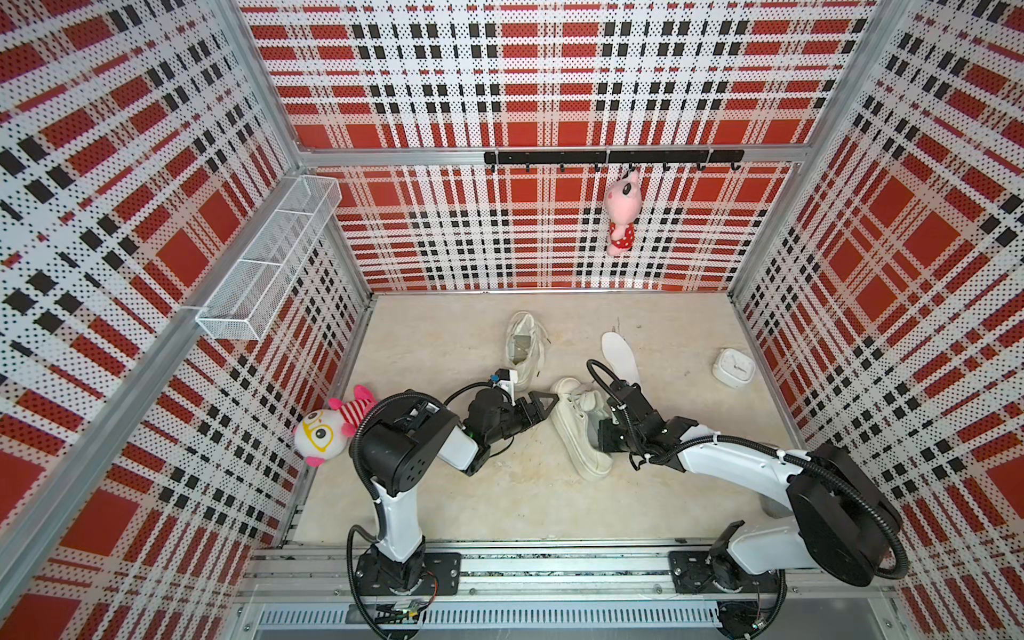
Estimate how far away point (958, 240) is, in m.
0.615
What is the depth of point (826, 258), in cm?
89.3
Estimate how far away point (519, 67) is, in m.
0.787
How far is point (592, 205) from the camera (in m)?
1.055
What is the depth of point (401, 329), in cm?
116.0
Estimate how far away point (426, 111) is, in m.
0.851
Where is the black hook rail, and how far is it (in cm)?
(562, 157), 89.4 cm
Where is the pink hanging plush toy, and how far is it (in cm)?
(623, 197), 92.1 cm
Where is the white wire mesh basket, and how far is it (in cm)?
(263, 271), 75.3 cm
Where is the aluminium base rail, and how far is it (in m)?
(496, 592), 0.740 m
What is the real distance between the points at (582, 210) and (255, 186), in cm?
75.0
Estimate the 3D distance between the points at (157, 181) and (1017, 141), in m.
1.241
